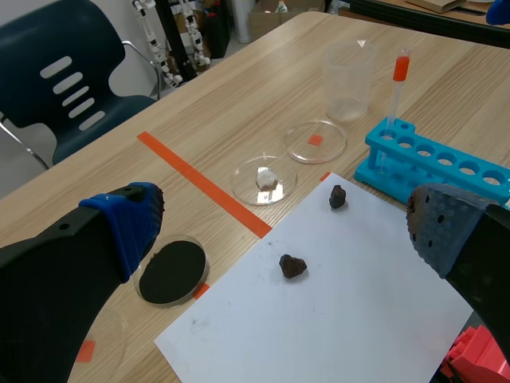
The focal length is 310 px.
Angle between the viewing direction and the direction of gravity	42°
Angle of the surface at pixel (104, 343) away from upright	90°
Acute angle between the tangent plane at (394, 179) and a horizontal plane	10°
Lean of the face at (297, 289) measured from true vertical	90°
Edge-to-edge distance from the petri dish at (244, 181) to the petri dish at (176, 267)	8.1 cm
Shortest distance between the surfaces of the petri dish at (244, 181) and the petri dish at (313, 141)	1.2 cm
